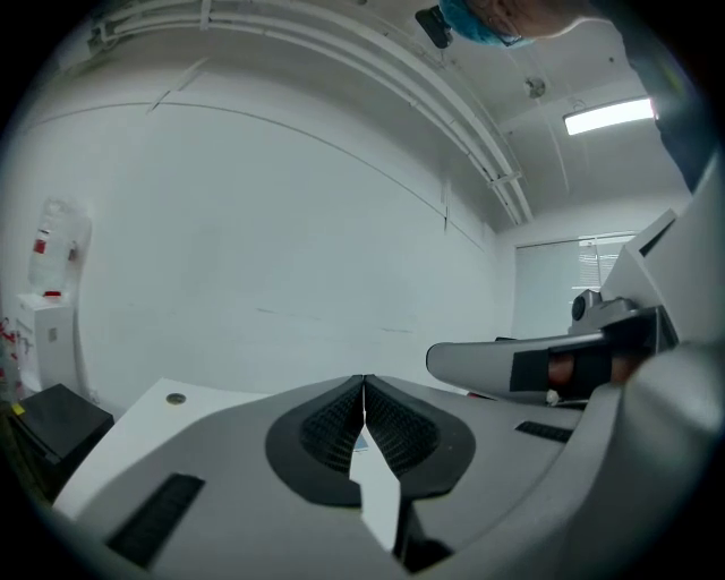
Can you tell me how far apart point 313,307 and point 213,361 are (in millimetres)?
561

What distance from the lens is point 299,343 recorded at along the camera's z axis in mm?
827

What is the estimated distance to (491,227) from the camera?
2093 millimetres

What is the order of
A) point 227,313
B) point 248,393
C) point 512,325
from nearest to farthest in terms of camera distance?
point 248,393, point 227,313, point 512,325

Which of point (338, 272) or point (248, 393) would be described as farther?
point (338, 272)

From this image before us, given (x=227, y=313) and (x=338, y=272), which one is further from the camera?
(x=338, y=272)

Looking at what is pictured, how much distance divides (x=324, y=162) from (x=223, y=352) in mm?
1183

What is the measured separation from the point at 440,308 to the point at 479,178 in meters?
2.28

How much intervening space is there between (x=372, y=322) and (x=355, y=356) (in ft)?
0.75

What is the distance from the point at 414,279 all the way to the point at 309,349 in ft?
2.81

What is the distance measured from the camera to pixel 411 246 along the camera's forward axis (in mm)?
1228

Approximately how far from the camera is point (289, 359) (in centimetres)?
79.6

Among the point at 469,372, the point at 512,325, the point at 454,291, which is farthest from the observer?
the point at 512,325

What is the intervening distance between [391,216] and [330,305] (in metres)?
0.74

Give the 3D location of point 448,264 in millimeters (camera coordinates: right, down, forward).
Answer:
(792, -235, 1461)

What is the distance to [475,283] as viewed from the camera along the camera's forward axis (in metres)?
1.73

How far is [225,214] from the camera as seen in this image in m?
0.66

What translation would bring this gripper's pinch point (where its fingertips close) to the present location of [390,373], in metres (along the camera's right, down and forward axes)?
(0.190, 0.519, 0.990)

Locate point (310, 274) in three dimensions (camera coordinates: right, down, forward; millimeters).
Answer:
(-262, -80, 865)

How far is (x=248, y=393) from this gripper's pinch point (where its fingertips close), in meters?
0.69

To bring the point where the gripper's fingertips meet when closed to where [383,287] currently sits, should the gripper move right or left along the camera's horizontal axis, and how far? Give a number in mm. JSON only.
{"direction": "right", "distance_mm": 133}

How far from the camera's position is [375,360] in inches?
41.23

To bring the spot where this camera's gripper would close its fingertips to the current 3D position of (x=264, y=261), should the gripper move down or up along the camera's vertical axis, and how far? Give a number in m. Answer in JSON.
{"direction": "up", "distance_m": 0.193}

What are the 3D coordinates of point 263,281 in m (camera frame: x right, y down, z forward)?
(-0.467, -0.041, 0.751)

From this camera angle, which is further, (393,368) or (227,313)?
(393,368)

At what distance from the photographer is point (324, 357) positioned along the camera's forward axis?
886mm

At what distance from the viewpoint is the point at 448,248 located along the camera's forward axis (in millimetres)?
1470
